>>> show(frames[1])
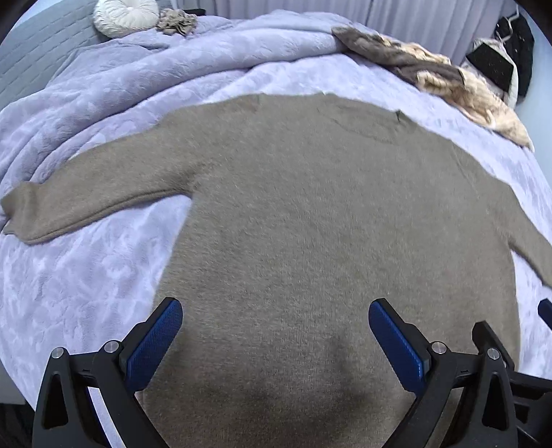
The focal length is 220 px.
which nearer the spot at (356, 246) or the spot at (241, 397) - the spot at (241, 397)
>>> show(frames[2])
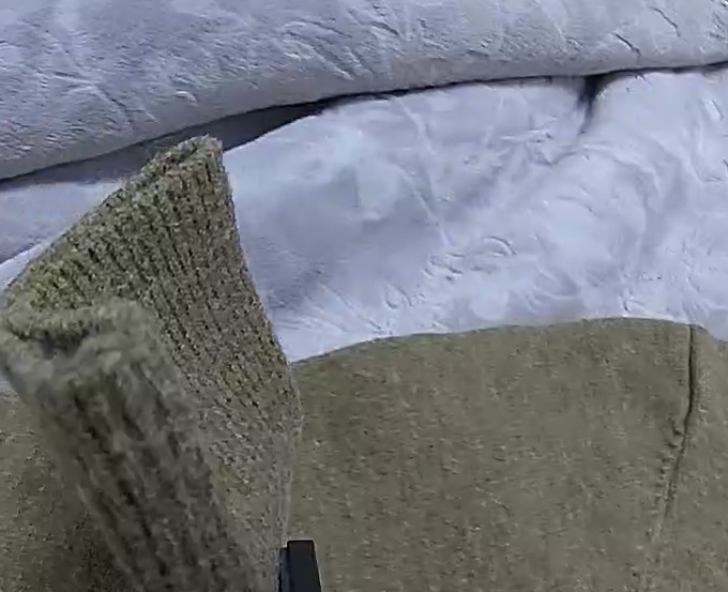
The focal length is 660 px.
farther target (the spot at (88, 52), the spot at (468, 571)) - the spot at (88, 52)
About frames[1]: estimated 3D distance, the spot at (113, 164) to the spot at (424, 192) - 0.37 meters
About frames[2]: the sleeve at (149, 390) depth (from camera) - 0.05 meters
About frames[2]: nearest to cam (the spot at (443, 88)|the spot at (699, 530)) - the spot at (699, 530)
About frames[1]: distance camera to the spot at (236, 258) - 0.17 meters
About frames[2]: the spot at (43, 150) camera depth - 0.21 meters
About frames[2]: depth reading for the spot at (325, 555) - 0.16 meters
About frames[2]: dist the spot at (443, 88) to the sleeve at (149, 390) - 0.26 meters
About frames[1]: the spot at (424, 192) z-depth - 0.22 meters
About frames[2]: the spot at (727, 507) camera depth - 0.19 meters
